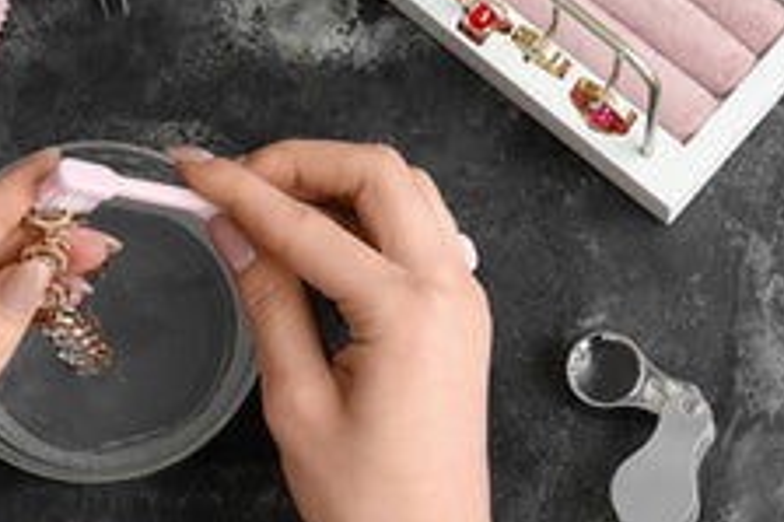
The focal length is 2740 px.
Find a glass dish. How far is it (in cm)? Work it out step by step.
Position in the image: (148, 352)
Endpoints: (71, 481), (180, 180)
Span in the image = sqrt((180 - 71)^2 + (481 - 180)^2) = 320 px
True span: about 9.6 cm
Distance from the camera = focal length * true span / span in the image = 2740 * 9.6 / 320 = 82.2 cm
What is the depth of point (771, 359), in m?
0.82
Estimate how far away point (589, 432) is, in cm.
82.3
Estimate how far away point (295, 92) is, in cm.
84.0
